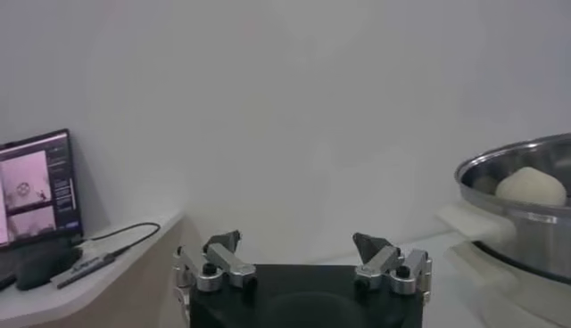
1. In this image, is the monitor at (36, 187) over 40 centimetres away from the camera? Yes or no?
Yes
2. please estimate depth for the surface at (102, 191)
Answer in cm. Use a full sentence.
The depth of the surface at (102, 191) is 69.8 centimetres.
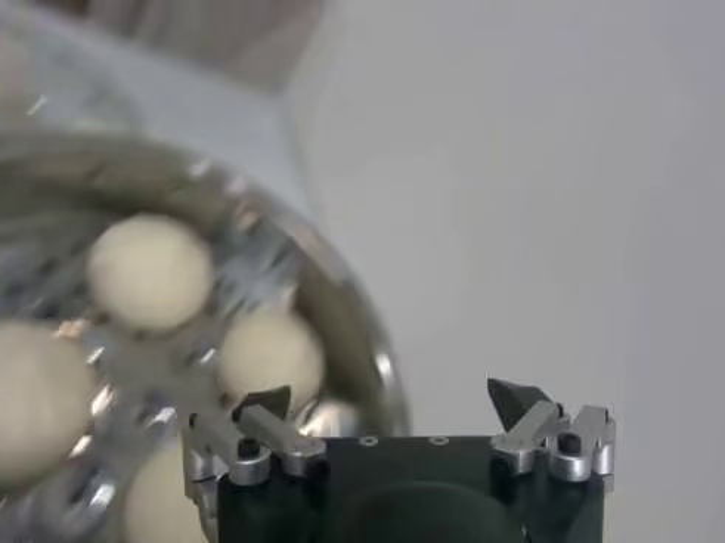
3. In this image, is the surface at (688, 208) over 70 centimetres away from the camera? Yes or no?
No
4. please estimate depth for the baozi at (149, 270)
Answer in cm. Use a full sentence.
The depth of the baozi at (149, 270) is 30.0 centimetres.
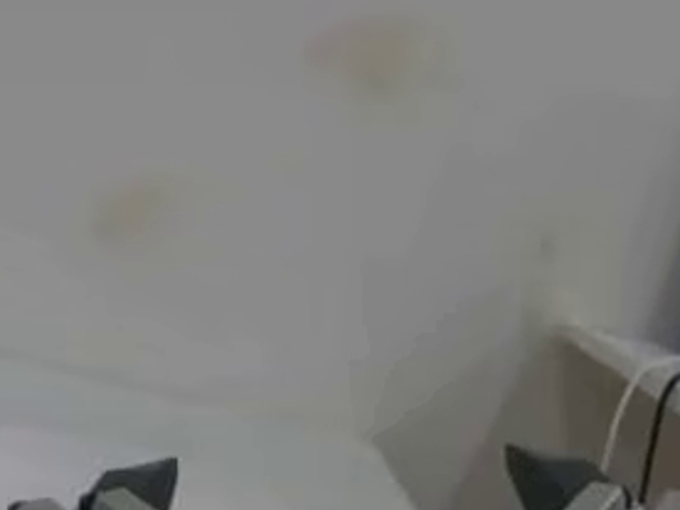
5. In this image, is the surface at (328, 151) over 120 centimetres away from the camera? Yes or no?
No
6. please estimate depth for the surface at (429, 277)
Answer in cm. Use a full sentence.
The depth of the surface at (429, 277) is 72.6 centimetres.
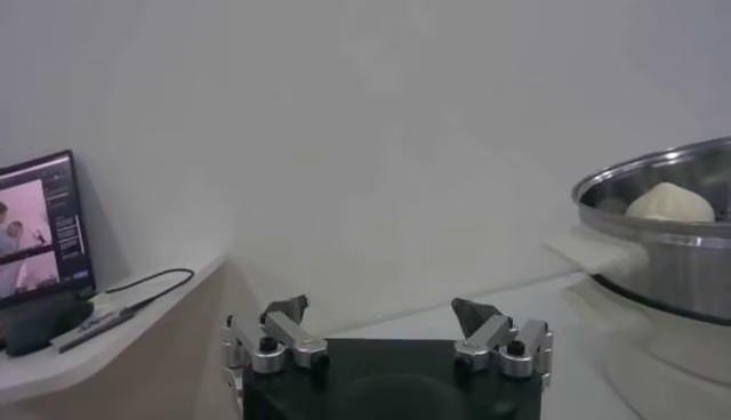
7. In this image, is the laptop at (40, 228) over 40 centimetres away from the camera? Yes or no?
Yes
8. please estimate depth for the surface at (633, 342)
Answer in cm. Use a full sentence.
The depth of the surface at (633, 342) is 33.8 centimetres.
